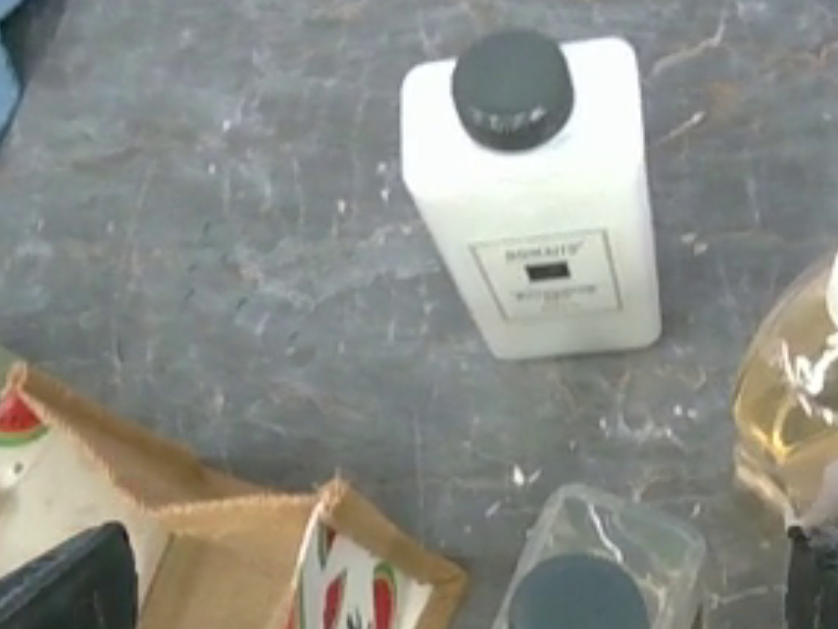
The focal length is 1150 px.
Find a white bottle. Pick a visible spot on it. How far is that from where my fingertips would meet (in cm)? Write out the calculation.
Where the fingertips would meet: pixel (455, 565), depth ≈ 14.9 cm
White bottle: pixel (518, 130), depth ≈ 33.6 cm
Ahead = object depth - fingertip depth = 33.6 - 14.9 = 18.7 cm
Right of the fingertips ≈ 1.6 cm
Down from the fingertips ≈ -10.6 cm
Total distance = √(ahead² + right² + down²) = √(18.7² + 1.6² + (-10.6)²) = 21.6 cm
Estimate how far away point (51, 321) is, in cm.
55.6
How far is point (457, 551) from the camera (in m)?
0.484
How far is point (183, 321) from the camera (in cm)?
54.2
